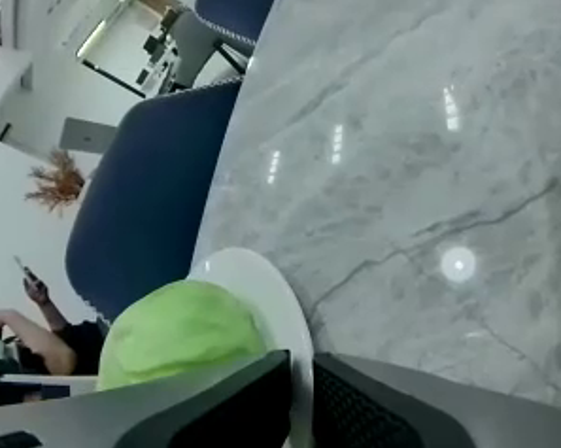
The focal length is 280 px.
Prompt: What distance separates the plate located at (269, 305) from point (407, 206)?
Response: 8.1 cm

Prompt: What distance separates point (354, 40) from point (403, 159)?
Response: 11.7 cm

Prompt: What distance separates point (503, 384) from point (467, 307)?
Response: 2.8 cm

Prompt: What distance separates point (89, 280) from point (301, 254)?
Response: 26.9 cm

